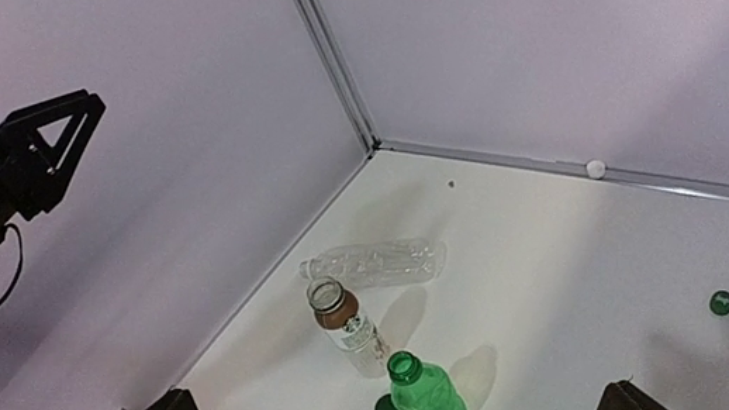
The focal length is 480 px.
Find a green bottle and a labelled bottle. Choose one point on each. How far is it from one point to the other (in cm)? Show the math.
Green bottle: pixel (427, 400), depth ≈ 42.0 cm
Labelled bottle: pixel (339, 313), depth ≈ 50.2 cm
Offset in the image plane ≈ 11.0 cm
Depth offset = 50.2 - 42.0 = 8.2 cm
Straight-line distance = √(offset in the image plane² + depth offset²) = √(11.0² + 8.2²) = 13.7 cm
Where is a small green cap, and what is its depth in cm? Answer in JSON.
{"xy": [721, 302], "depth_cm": 46.2}
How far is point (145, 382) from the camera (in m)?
0.692
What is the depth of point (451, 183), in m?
0.825
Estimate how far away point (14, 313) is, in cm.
51.9
